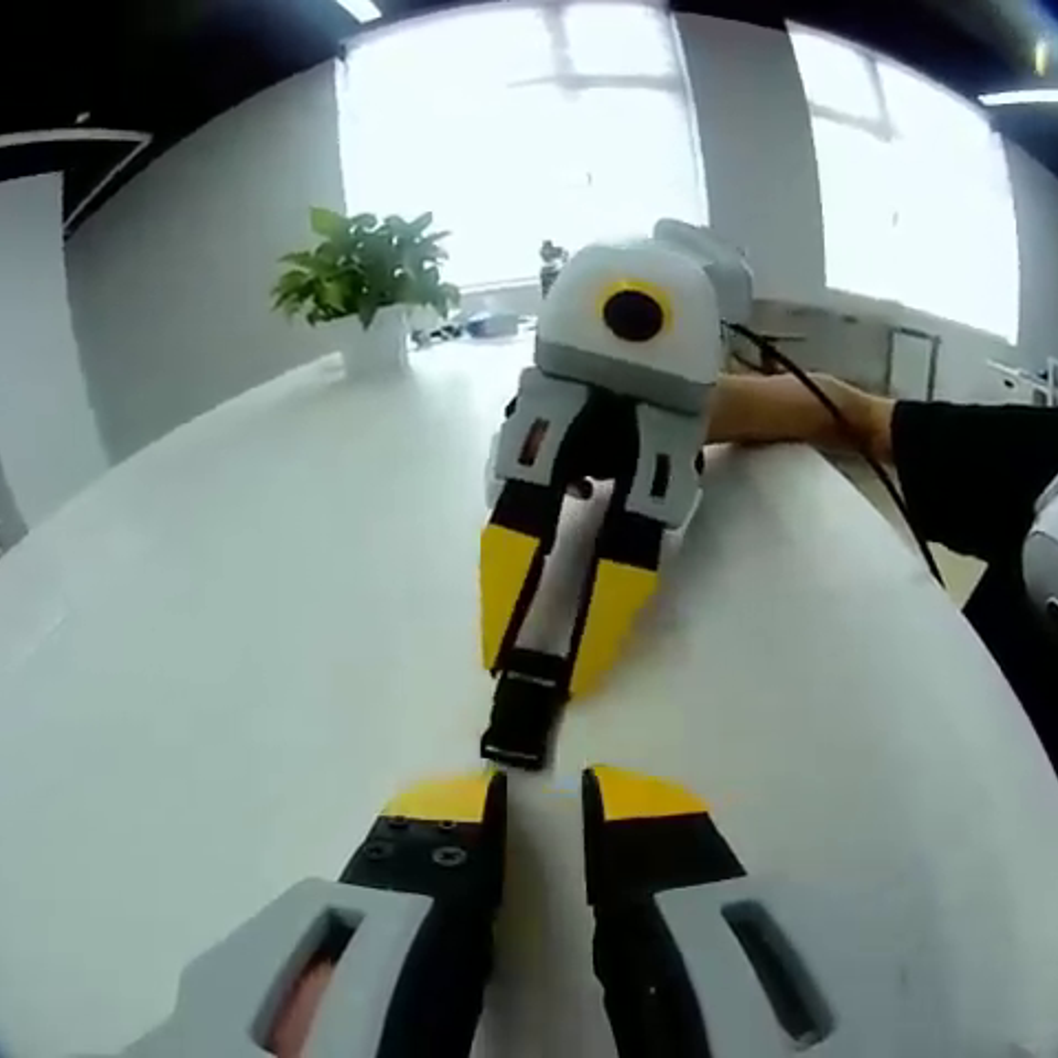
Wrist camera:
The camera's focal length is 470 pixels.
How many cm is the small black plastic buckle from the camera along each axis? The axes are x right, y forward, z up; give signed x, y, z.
(0.1, 13.8, -4.3)
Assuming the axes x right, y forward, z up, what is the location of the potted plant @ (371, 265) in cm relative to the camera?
(-28.9, 71.0, 53.5)
